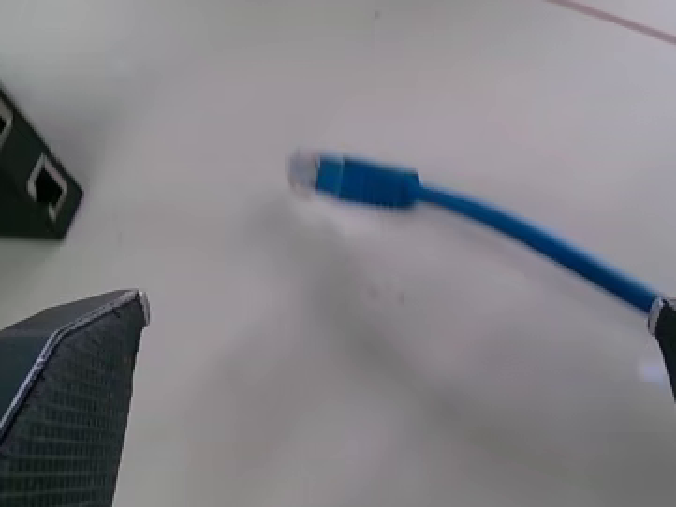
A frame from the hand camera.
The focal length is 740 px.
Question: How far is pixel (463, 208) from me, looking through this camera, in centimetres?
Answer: Around 17.6 centimetres

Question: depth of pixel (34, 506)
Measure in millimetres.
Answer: Around 65 millimetres

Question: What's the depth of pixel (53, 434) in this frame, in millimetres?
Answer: Around 70 millimetres

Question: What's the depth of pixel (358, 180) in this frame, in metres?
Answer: Around 0.183 metres

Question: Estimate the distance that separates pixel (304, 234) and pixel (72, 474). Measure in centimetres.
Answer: Around 11.9 centimetres

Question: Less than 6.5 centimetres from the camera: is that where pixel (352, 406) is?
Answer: Nope

